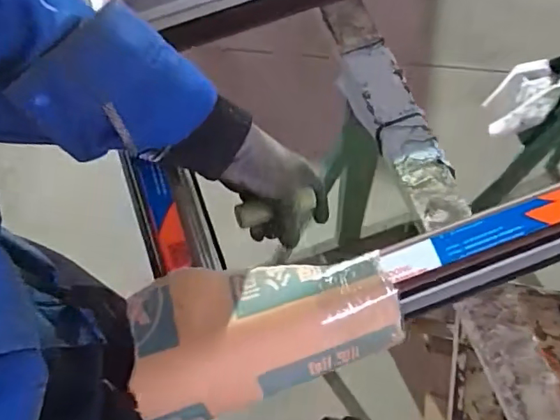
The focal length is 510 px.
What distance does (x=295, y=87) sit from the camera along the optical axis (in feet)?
5.572

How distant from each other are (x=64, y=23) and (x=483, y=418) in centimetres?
72.4

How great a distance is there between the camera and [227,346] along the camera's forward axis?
16.88 inches

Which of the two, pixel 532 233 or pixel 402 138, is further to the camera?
pixel 402 138

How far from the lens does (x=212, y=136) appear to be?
18.28 inches

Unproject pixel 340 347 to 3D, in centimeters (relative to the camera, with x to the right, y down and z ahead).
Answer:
(5.7, 12.8, 46.0)

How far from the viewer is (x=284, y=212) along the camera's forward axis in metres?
0.510

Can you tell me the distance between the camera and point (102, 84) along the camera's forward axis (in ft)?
1.319

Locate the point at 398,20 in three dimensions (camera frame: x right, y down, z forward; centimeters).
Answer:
(30.1, -47.1, 125.7)

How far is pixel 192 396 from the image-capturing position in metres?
0.438

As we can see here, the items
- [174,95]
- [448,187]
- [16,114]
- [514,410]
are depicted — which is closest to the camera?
[16,114]

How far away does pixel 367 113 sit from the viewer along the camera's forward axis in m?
0.648

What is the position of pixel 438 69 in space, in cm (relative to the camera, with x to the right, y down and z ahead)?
(52.2, -45.3, 161.8)

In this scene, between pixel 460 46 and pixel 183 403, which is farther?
pixel 460 46

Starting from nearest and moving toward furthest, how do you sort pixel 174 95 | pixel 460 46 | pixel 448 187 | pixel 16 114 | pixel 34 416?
pixel 34 416 → pixel 16 114 → pixel 174 95 → pixel 448 187 → pixel 460 46

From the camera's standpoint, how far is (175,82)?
1.431 ft

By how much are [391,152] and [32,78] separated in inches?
16.02

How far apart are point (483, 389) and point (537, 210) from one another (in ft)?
1.401

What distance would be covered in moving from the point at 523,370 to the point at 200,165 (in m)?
0.410

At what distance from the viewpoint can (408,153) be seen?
628mm

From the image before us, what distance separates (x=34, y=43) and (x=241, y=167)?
192 mm

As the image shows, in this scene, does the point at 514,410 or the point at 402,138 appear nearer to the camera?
the point at 514,410

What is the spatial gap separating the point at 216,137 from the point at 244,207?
0.289 ft
